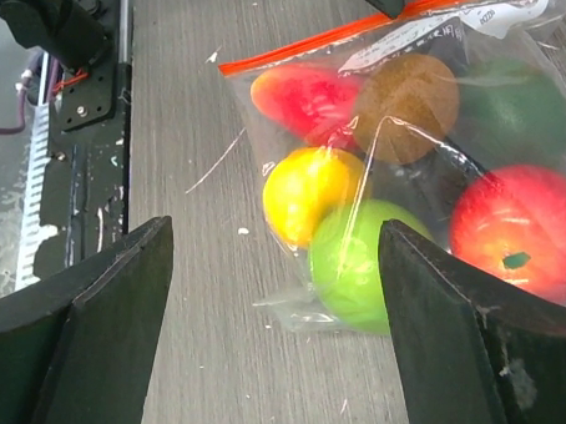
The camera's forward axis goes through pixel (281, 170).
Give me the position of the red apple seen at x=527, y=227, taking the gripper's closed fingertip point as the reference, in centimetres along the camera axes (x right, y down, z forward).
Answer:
[12.9, 1.2, 10.1]
